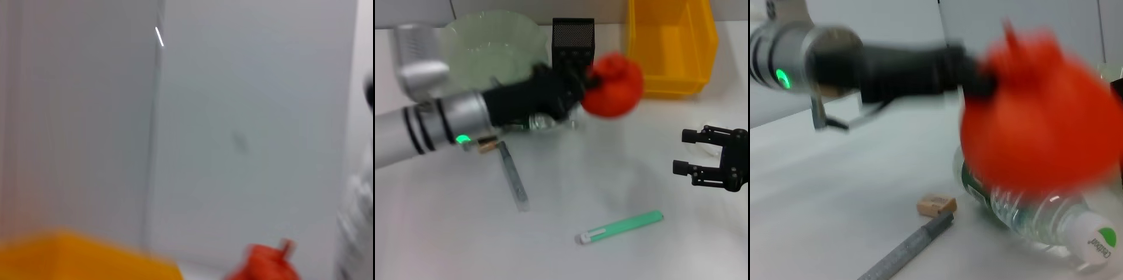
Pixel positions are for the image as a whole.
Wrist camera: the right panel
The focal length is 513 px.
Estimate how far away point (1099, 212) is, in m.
0.433
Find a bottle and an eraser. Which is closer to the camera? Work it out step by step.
Bottle: pixel (1040, 217), depth ≈ 37.7 cm
Eraser: pixel (937, 204), depth ≈ 47.4 cm
Depths: 37.7 < 47.4
Closer: bottle
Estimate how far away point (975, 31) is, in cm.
92.8
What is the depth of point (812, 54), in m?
0.403
